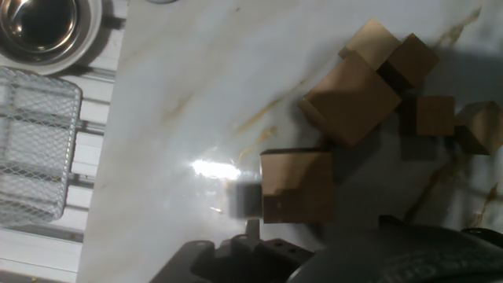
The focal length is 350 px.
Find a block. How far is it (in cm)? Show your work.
Location: (297, 181)
Endpoints: (262, 186), (333, 186)
Size in the image = 333 - 262 = 71 px
True size ~ 4.8 cm
Distance from the camera = focal length * true size / size in the image = 350 * 4.8 / 71 = 23.7 cm
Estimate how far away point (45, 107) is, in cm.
28.8
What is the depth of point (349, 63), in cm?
24.3
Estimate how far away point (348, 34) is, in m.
0.29
